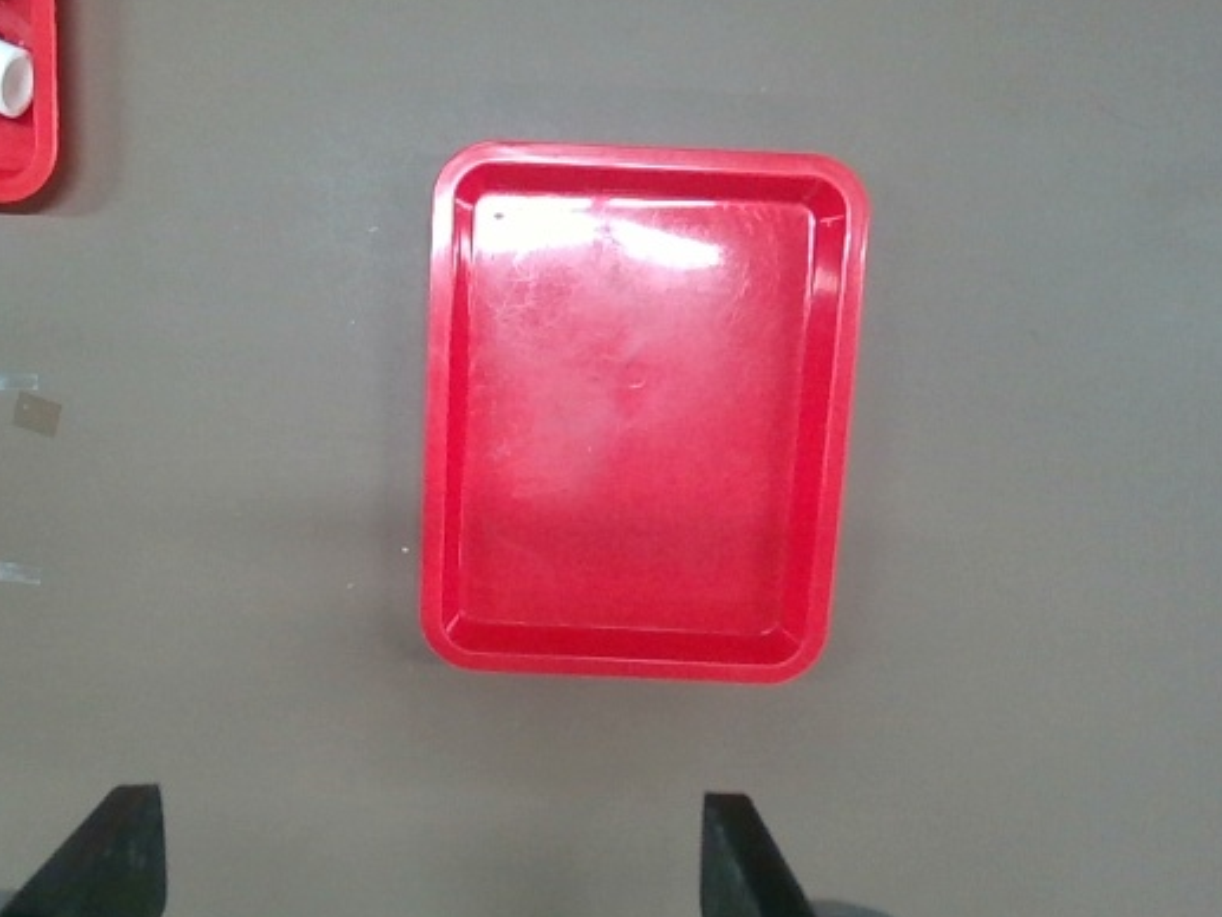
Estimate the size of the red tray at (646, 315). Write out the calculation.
Real size ≈ 32.8 cm
Opposite edges: (630, 674), (653, 150)
Apparent size = √((653 − 630)² + (674 − 150)²) = 525 px
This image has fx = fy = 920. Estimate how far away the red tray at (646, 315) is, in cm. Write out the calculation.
Distance = focal length × real size / apparent size = 920 × 32.8 / 525 = 57.5 cm
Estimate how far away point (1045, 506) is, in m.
0.603
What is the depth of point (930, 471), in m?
0.601
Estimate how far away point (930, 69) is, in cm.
56.2
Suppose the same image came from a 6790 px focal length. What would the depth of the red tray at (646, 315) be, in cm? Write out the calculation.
Distance = focal length × real size / apparent size = 6790 × 32.8 / 525 = 424.2 cm
